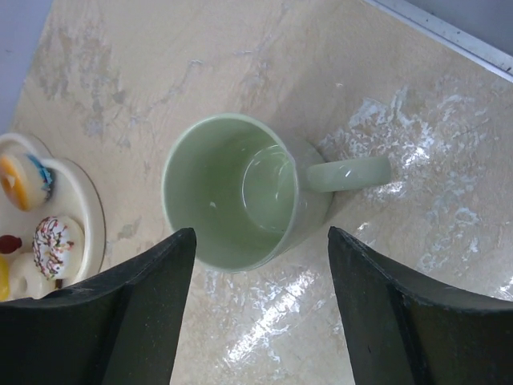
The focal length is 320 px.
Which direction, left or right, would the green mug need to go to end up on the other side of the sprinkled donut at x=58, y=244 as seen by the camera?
left
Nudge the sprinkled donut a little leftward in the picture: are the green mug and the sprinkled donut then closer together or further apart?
further apart
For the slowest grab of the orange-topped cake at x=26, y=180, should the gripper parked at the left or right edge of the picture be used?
right
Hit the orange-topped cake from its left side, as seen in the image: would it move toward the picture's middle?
yes
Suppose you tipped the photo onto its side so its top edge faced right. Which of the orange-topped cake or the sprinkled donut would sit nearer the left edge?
the sprinkled donut
